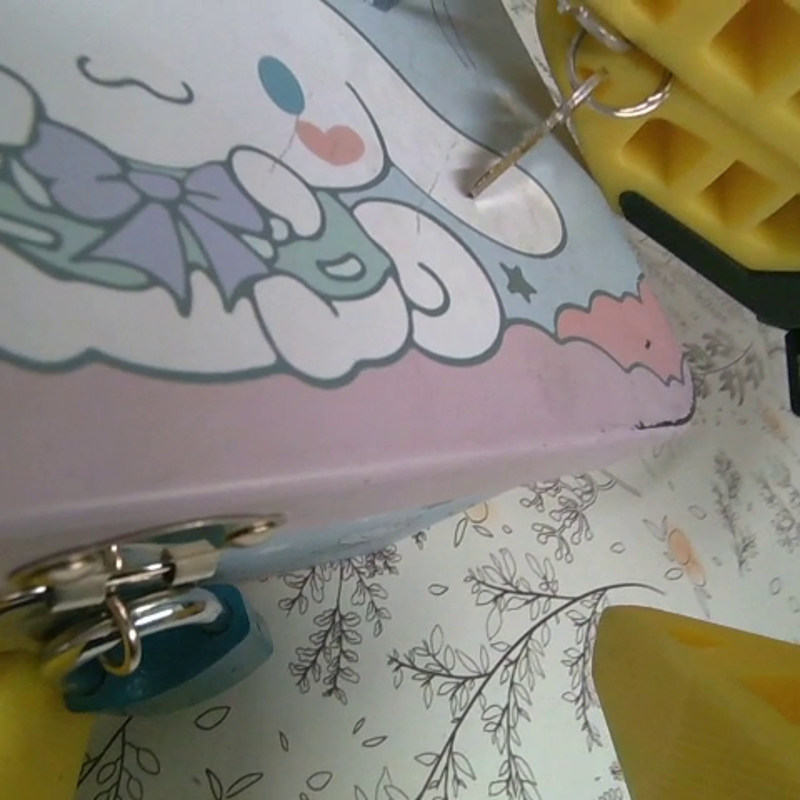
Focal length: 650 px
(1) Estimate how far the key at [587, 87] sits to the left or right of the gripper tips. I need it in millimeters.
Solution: Approximately 36 millimeters right.
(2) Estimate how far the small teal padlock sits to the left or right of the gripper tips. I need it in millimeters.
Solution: Approximately 21 millimeters left.
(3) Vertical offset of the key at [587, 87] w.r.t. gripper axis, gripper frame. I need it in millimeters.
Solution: Offset is 72 millimeters up.
